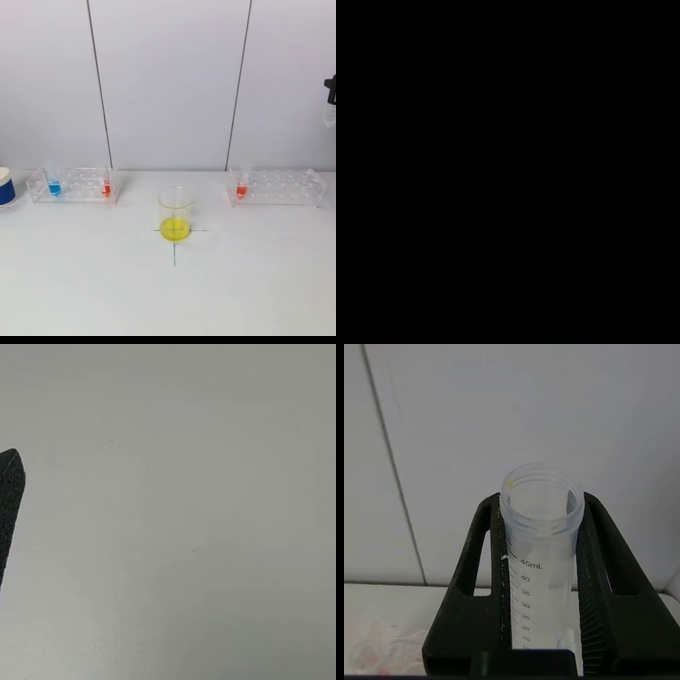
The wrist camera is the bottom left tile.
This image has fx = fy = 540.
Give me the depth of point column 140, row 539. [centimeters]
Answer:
~27.1 centimeters
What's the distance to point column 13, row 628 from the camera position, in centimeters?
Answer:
~24.3 centimeters
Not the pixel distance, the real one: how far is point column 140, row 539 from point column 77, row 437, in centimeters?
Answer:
~8.9 centimeters
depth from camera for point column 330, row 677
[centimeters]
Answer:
~21.8 centimeters
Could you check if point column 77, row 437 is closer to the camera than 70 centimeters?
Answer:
yep
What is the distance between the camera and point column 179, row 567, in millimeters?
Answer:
~258 millimeters
